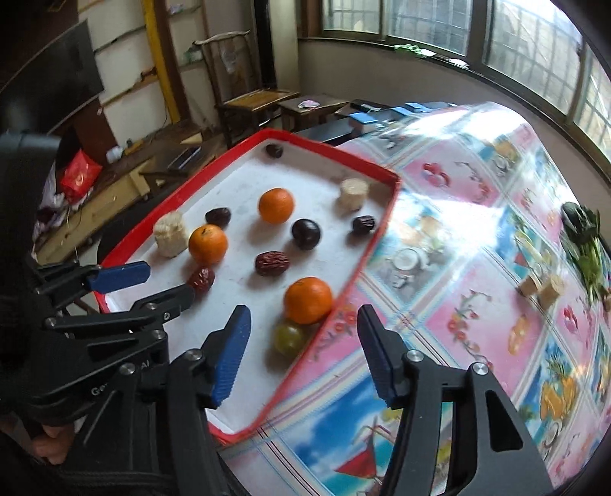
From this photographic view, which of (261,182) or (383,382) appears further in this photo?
(261,182)

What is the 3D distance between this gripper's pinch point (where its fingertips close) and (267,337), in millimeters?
56

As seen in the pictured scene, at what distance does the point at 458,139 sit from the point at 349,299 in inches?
12.61

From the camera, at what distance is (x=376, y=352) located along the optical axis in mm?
85

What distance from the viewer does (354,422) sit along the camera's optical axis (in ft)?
0.441

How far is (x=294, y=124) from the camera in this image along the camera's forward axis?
4.396 feet

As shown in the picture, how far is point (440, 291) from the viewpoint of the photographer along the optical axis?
19.2 centimetres

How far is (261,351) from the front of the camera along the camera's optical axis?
0.163 meters

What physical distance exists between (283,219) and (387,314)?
127 mm

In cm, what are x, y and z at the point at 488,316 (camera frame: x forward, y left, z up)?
(17.0, -18.1, -6.3)

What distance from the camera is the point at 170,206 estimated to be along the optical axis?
22.6 centimetres

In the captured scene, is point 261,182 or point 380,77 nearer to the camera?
point 261,182

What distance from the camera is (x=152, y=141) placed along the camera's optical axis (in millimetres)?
1361

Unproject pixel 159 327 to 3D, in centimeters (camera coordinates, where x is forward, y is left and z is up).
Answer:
(10.2, 7.5, -3.9)

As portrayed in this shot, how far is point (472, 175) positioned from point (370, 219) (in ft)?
0.684

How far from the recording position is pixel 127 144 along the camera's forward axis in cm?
132.0

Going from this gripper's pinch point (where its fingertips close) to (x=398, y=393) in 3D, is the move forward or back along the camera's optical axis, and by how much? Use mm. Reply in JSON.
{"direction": "back", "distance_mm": 67}

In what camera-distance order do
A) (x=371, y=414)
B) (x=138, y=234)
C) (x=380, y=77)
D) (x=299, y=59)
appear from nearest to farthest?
(x=371, y=414)
(x=138, y=234)
(x=380, y=77)
(x=299, y=59)

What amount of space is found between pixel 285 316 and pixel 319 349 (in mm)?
37

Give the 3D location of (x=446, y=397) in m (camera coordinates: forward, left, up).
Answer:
(0.061, -0.052, -0.053)

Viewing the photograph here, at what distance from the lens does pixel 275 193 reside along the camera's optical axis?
8.45 inches

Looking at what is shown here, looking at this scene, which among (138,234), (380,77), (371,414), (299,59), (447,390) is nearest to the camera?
(447,390)

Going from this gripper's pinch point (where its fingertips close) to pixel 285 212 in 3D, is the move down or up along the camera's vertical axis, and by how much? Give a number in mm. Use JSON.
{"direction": "up", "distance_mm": 73}

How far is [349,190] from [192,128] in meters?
1.640

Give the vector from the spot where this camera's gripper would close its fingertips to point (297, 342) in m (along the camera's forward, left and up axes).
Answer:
(0.025, 0.005, -0.026)

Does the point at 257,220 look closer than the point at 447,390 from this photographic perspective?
No

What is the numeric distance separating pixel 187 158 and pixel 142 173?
0.268 meters
